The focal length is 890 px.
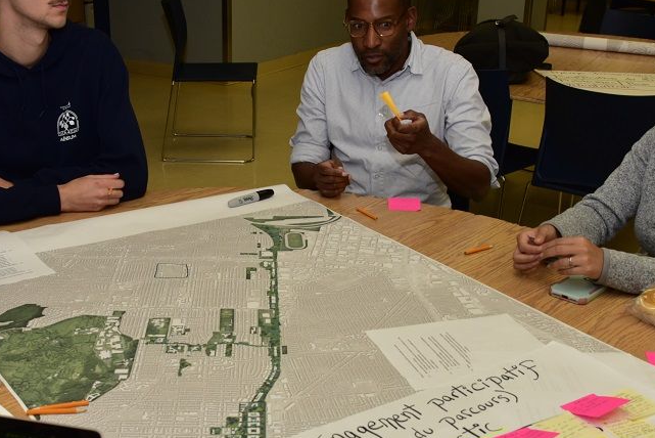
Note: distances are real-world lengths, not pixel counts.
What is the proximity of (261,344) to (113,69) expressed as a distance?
1284 mm

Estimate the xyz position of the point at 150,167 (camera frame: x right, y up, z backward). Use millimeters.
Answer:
(-1058, 306, -5322)

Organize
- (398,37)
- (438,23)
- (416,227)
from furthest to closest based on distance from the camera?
(438,23) > (398,37) > (416,227)

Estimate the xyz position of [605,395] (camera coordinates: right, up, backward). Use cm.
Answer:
(45, -29, -144)

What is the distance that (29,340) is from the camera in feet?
5.15

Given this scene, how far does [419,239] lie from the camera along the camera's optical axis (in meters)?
2.09

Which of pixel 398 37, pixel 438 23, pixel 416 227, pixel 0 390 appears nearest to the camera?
pixel 0 390

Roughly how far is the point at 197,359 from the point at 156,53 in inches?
239

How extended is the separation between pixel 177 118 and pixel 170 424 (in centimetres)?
517

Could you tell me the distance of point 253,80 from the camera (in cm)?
518

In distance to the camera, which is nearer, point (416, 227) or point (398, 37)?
point (416, 227)

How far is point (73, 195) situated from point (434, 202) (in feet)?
3.58

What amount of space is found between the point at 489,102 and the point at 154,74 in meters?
4.35

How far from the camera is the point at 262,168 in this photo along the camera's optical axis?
5288 millimetres

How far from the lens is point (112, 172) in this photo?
244 centimetres

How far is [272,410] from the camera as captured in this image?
1.38 metres

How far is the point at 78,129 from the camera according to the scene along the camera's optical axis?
8.23 feet

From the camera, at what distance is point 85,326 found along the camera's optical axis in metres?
1.62

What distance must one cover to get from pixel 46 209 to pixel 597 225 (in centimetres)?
135

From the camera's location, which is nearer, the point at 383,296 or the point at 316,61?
the point at 383,296

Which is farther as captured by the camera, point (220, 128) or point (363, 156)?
point (220, 128)

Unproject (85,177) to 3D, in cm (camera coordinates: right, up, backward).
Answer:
(-62, 10, -225)

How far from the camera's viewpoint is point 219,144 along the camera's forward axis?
18.8 feet
